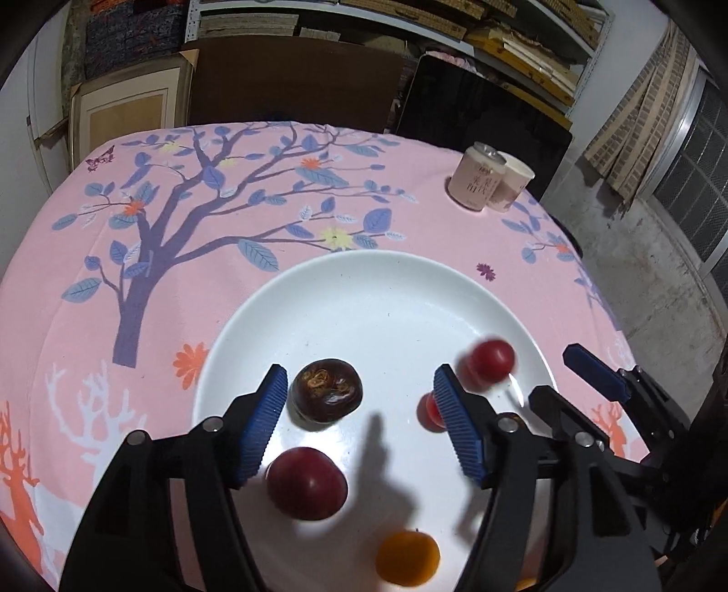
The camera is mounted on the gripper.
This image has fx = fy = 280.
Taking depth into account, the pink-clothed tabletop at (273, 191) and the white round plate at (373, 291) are 17 centimeters apart.
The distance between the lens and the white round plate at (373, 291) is 21 centimeters.
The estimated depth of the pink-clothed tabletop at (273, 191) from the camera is 29 centimeters.
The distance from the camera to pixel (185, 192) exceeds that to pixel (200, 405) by 13 centimeters.
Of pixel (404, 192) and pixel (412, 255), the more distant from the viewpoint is pixel (404, 192).
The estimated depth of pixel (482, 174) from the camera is 33 centimeters.
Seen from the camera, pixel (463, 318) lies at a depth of 23 centimeters.
